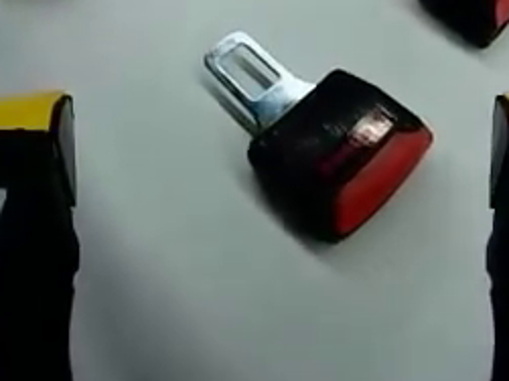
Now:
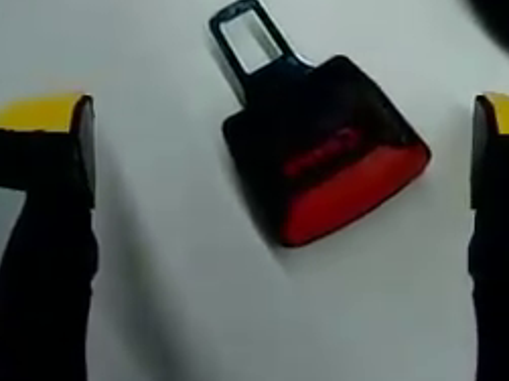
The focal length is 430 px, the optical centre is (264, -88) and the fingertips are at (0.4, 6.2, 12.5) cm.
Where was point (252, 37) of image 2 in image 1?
[248, 68]
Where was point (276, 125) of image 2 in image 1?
[297, 135]
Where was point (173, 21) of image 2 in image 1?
[162, 64]
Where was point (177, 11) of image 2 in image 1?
[164, 54]
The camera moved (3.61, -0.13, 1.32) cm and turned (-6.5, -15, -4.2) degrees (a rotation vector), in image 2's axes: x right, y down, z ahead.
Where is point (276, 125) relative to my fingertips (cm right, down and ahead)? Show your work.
Match in image 1: (297, 135)
Lens distortion: large, but it has little effect on this depth
Without the rotation = (297, 135) rotated by (6.5, 15, 4.2) degrees = (395, 91)
Parallax in x = 395 - 276 = 119 px
Pixels from centre = 395 - 264 = 131 px
Depth = (focal length · move right - pixels from centre · move ahead) / parallax = (430 · 3.61 - 131 · 1.32) / 119 = (1552.3 - 172.92) / 119 = 1379.38 / 119 = 11.6 cm
Right of the camera ≈ 0.3 cm
Down from the camera ≈ 6.3 cm
From the fingertips = (right, down, depth) - fingertips = (0.3, 6.3, 11.6) - (0.4, 6.2, 12.5) = (-0.1, 0.1, -0.9) cm
Would the fingertips close on that exact spot? yes
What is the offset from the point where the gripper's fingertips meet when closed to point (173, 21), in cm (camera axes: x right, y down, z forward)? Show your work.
Match in image 1: (162, 64)
Lens distortion: large, but it has little effect on this depth
Without the rotation = (162, 64) rotated by (6.5, 15, 4.2) degrees = (269, 4)
Parallax in x = 269 - 173 = 96 px
Pixels from centre = 269 - 264 = 5 px
Depth = (focal length · move right - pixels from centre · move ahead) / parallax = (430 · 3.61 - 5 · 1.32) / 96 = (1552.3 - 6.6) / 96 = 1545.7 / 96 = 16.1 cm
Right of the camera ≈ -3.5 cm
Down from the camera ≈ 4.2 cm
From the fingertips = (right, down, depth) - fingertips = (-3.5, 4.2, 16.1) - (0.4, 6.2, 12.5) = (-3.9, -2.0, 3.6) cm
Would the fingertips close on that exact spot? no
